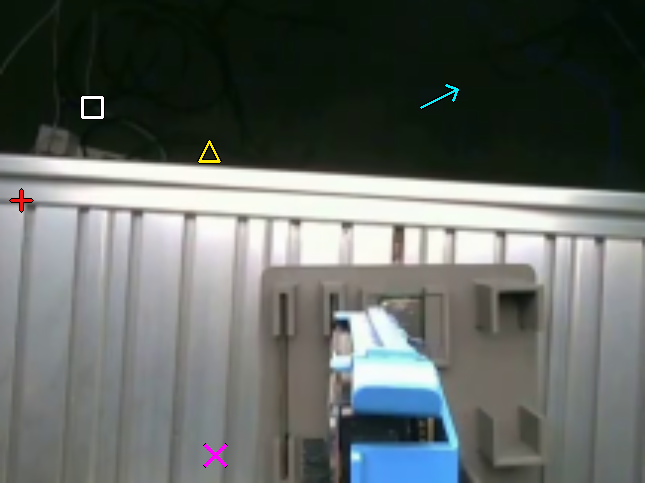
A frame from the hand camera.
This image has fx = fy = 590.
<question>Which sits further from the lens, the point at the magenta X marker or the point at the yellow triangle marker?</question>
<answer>the point at the yellow triangle marker</answer>
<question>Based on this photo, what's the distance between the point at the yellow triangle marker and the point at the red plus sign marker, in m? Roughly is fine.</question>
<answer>0.86 meters</answer>
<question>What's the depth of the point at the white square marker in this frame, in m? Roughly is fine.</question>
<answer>1.29 meters</answer>
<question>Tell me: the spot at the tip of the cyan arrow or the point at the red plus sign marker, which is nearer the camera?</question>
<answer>the point at the red plus sign marker</answer>
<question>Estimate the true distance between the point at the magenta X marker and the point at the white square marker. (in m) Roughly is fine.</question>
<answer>1.05 meters</answer>
